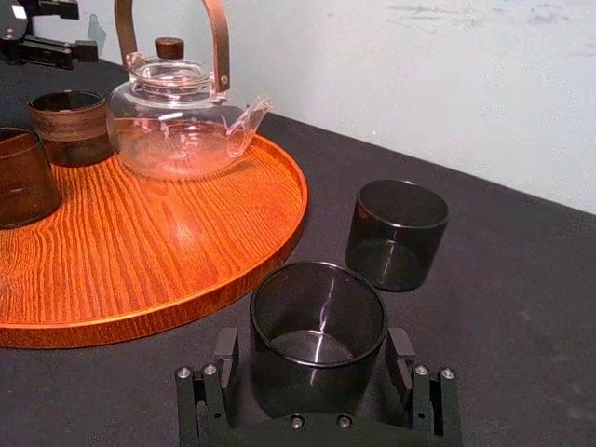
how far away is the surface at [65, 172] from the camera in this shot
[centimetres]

roughly 36.7 centimetres

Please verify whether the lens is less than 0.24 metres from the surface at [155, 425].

yes

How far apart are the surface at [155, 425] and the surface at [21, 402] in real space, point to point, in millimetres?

roughly 70 millimetres

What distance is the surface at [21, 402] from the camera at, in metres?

roughly 0.184 metres

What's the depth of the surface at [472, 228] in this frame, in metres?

roughly 0.341 metres

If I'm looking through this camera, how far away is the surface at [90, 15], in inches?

roughly 29.0 inches

